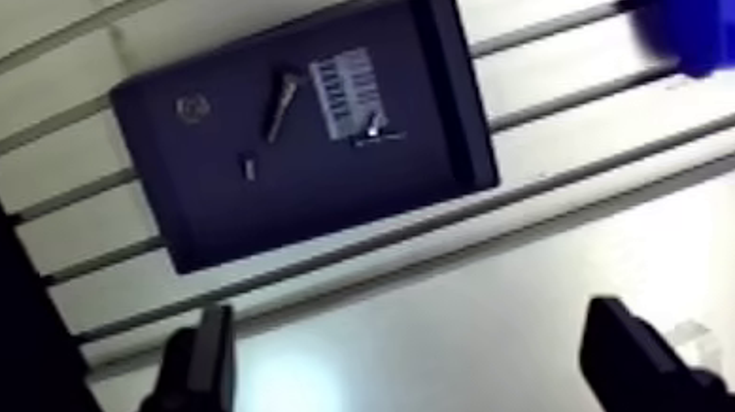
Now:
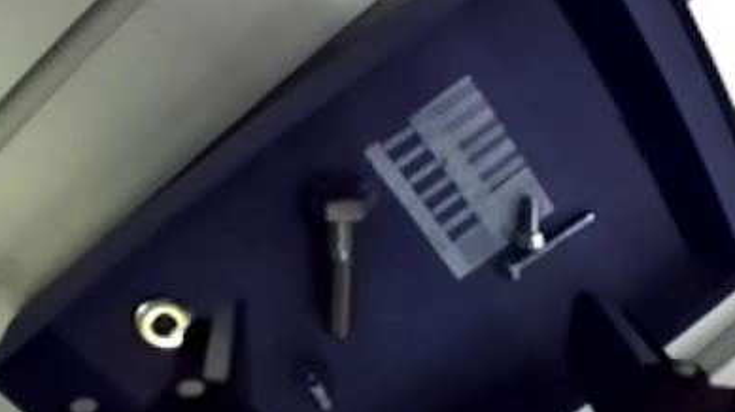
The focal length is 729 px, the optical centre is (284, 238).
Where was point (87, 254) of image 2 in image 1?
[173, 63]
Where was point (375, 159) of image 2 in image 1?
[312, 69]
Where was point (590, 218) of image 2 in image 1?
[404, 134]
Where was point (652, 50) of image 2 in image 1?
[446, 59]
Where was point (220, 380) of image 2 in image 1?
on the gripper
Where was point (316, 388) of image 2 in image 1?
[248, 162]
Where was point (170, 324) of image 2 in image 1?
[194, 111]
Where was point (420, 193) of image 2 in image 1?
[327, 90]
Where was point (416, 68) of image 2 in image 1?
[343, 36]
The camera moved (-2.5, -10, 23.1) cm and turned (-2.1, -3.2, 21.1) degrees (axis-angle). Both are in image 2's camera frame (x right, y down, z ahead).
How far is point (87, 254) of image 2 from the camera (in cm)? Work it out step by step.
Same point in image 1: (173, 63)
Lens distortion: small
Corrected for the turn = (173, 63) rotated by (2.1, 3.2, -21.1) degrees = (153, 81)
Parallax in y = 81 - 254 = -173 px
Pixels from centre = 81 - 238 = -157 px
Depth = (focal length × move down - pixels from centre × move ahead) / parallax = (729 × (-10) - (-157) × 23.1) / (-173) = (-7290 - (-3626.7)) / (-173) = -3663.3 / (-173) = 21.2 cm
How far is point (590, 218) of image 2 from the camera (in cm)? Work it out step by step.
Same point in image 1: (404, 134)
Lens distortion: too large to triangulate
Depth ≈ 20.3 cm
